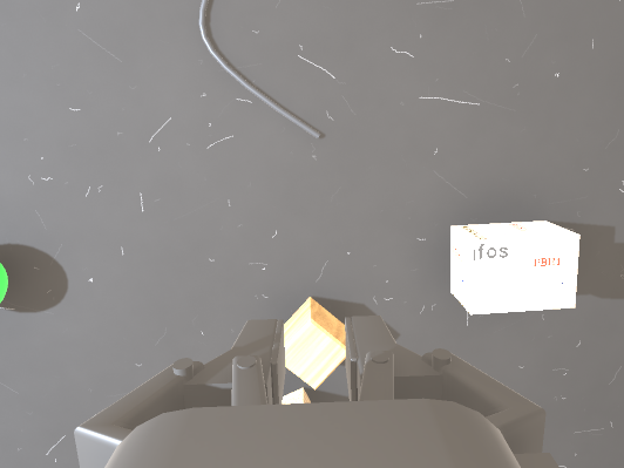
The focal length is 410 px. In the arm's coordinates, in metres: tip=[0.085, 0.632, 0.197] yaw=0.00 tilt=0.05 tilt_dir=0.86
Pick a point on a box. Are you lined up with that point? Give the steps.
Box: at (514, 266)
Where the gripper would land: (309, 229)
Offset right in the image ≈ 0.116 m
Offset up in the image ≈ -0.017 m
Image right, in the arm's axes = (cos(yaw), sin(yaw)) = (cos(0.00), sin(0.00)) = (1.000, 0.000)
Image up, in the arm's axes = (-sin(yaw), cos(yaw)) = (0.000, 1.000)
Move = offset right × image right + offset up × image up = 0.116 × (1.000, 0.000) + (-0.017) × (0.000, 1.000) = (0.116, -0.017) m
Target = tip + move = (0.085, 0.632) + (0.116, -0.017) = (0.201, 0.615) m
Distance to move = √(0.116² + (-0.017)²) = 0.117 m
Lined up (within 0.02 m)? 0.117 ≥ 0.02, so no
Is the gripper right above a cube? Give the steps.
Cube: at (313, 343)
Where the gripper would land: (309, 229)
Offset right in the image ≈ 0.000 m
Offset up in the image ≈ -0.059 m
Image right, in the arm's axes = (cos(yaw), sin(yaw)) = (cos(0.00), sin(0.00)) = (1.000, 0.000)
Image up, in the arm's axes = (-sin(yaw), cos(yaw)) = (0.000, 1.000)
Move = offset right × image right + offset up × image up = 0.000 × (1.000, 0.000) + (-0.059) × (0.000, 1.000) = (0.000, -0.059) m
Target = tip + move = (0.085, 0.632) + (0.000, -0.059) = (0.085, 0.573) m
Distance to move = √(0.000² + (-0.059)²) = 0.059 m
Lined up (within 0.02 m)? 0.059 ≥ 0.02, so no
